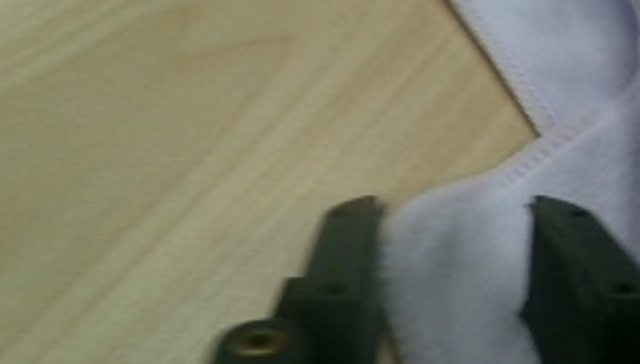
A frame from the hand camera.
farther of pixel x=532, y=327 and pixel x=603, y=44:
pixel x=603, y=44
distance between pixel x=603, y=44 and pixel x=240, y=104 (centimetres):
9.4
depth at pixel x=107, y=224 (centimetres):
11.5
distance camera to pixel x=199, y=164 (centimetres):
12.4
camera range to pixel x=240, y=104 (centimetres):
13.2
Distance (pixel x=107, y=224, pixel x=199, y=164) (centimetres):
2.1
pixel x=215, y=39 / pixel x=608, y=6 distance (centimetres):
10.5
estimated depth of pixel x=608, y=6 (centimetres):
15.4
